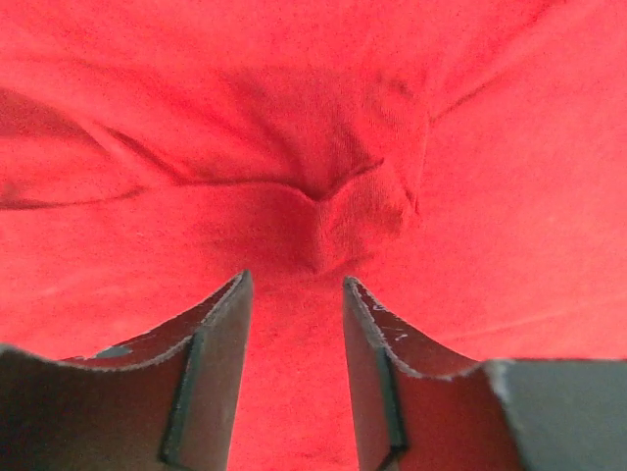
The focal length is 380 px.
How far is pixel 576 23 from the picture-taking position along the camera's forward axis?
17.9 cm

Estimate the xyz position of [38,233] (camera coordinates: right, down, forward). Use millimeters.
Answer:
(-120, -2, 167)

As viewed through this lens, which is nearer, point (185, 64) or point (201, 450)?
point (201, 450)

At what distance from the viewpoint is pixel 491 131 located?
0.190 m

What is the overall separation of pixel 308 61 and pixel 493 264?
14.7 cm

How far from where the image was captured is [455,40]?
0.173 m

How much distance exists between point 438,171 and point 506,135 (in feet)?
0.127

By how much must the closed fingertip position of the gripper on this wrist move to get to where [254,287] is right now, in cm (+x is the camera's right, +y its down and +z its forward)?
(-2.3, 0.7, 4.5)

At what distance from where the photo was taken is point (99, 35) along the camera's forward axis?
0.147 metres

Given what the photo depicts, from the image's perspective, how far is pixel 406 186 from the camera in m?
0.191

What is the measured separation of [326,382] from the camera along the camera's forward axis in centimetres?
22.1

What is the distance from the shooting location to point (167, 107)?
159mm

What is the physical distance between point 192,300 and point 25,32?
0.129m

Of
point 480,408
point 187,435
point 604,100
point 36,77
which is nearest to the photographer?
point 480,408

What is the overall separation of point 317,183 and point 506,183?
0.101 m

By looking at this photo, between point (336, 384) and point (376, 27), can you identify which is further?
point (336, 384)

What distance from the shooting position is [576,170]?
205 mm

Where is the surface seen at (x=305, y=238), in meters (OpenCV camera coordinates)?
(-0.003, 0.000, 0.189)

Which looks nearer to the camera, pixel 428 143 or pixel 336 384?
pixel 428 143

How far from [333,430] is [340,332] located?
0.226 ft

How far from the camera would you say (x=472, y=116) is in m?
0.185

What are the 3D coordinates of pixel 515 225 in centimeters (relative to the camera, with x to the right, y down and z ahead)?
(11.2, -0.7, 20.9)

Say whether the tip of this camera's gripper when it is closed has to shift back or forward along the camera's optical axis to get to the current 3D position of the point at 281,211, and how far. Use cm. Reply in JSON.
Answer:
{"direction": "forward", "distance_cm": 3.3}

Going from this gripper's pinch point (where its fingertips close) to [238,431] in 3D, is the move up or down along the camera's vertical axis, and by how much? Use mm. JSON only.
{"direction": "down", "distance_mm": 95}

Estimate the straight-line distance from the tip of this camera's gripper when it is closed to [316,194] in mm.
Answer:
52

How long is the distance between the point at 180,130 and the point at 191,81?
21mm

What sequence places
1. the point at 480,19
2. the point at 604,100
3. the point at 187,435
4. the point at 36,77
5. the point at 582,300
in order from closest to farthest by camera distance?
the point at 187,435, the point at 36,77, the point at 480,19, the point at 604,100, the point at 582,300
